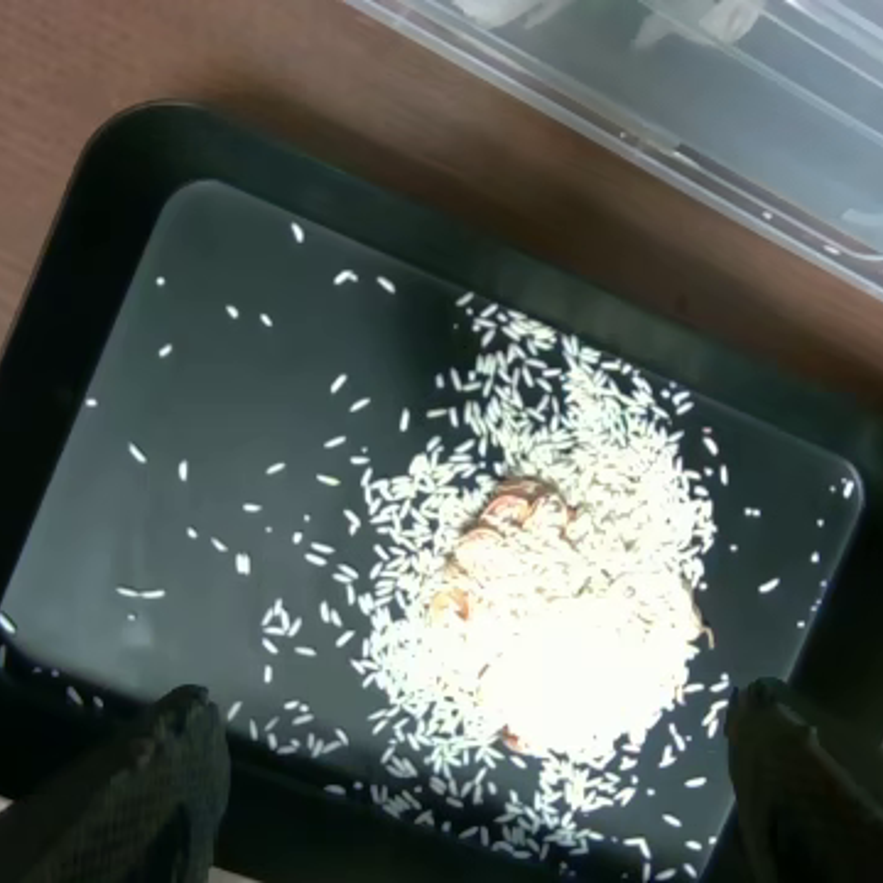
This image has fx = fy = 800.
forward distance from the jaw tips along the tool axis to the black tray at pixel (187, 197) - 17.6 centimetres
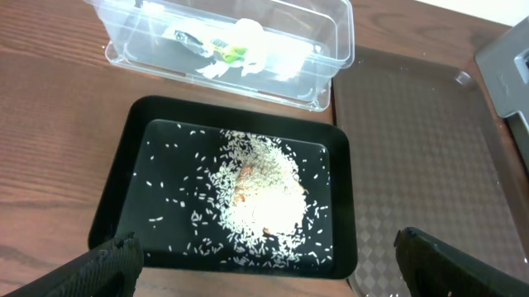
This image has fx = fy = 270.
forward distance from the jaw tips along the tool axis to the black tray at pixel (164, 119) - 25.8 centimetres
